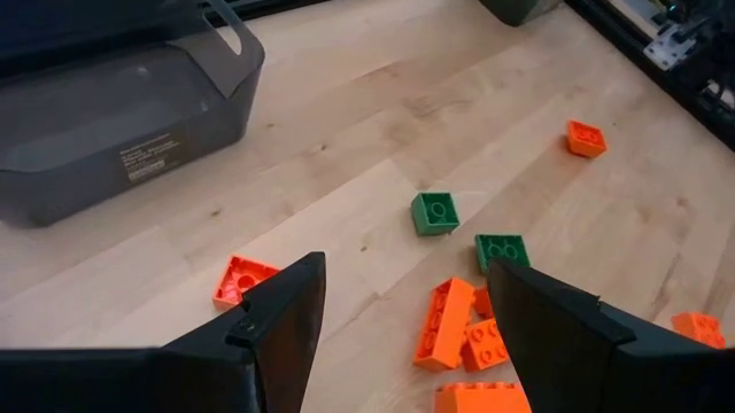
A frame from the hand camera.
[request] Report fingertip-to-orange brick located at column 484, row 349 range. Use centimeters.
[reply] 20.3 cm.
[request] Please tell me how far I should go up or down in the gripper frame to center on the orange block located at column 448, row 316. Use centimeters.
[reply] 10.9 cm down.
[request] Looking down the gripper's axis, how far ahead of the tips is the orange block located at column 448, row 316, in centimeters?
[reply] 13.1 cm.
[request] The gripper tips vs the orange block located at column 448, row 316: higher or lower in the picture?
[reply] Higher.
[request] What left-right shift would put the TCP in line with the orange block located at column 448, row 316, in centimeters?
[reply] 4.6 cm right.
